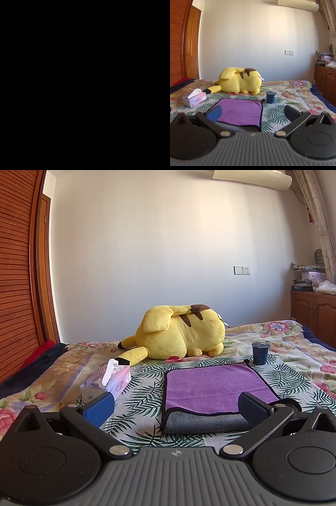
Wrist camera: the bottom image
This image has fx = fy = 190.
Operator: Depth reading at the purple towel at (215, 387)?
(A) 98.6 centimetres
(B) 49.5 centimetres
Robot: B
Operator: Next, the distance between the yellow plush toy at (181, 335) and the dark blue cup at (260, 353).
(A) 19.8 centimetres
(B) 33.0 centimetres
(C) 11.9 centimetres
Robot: B
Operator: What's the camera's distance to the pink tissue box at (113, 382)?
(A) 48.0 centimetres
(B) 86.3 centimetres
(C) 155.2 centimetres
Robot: A
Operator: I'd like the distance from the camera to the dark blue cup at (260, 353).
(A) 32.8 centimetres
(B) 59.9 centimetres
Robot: B
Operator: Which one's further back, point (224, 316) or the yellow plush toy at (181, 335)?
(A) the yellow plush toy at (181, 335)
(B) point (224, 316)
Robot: B
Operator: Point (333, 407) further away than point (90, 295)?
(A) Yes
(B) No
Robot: B
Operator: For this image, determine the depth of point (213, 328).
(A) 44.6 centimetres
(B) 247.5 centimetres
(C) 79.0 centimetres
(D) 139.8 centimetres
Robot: C
